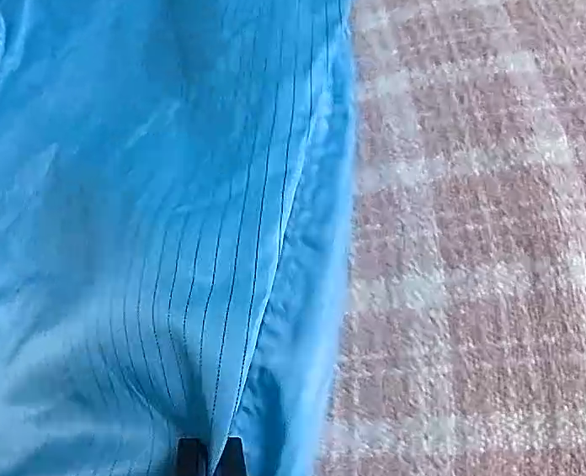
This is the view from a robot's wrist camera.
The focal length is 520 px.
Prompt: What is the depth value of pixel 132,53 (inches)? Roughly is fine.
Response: 10

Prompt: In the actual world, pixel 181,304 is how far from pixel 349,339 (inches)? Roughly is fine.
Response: 2

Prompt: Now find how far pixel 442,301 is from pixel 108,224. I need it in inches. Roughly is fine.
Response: 5

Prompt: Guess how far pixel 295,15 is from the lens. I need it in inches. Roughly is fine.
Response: 8

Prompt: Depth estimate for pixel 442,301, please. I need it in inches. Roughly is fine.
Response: 6

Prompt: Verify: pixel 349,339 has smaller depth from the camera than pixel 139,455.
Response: no

